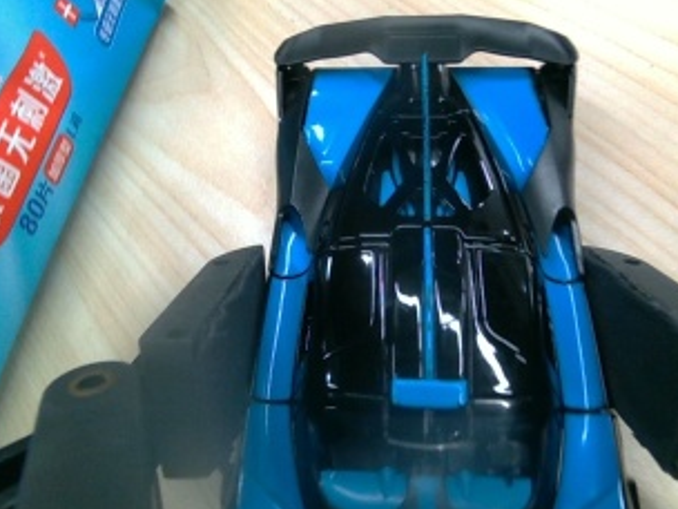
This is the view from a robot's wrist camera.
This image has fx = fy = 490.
<question>How far from the camera would you say the blue wipes pack at (3, 206) is? Give it in centimeters. Roughly is fine. Just the number.</question>
<answer>11</answer>
<question>What's the spatial distance between the blue wipes pack at (3, 206) and the spot at pixel (177, 65)? Give it in centimeters. Roughly is fine. Just the number.</question>
<answer>8</answer>
<question>How far into the scene is the spot at pixel (616, 215), counting from the camera? Give it in centimeters. Roughly is fine. Just the number.</question>
<answer>12</answer>
<question>Could you estimate how far the spot at pixel (68, 186) is from the camera? Give it in centimeters. Roughly is fine. Just the number.</question>
<answer>13</answer>
<question>Estimate depth: the spot at pixel (177, 65). Give it in centimeters. Roughly is fine. Just the number.</question>
<answer>17</answer>
<question>What's the spatial distance between the spot at pixel (208, 447) and the spot at pixel (68, 186)? Give it in centimeters. Roughly is fine. Just the number.</question>
<answer>9</answer>
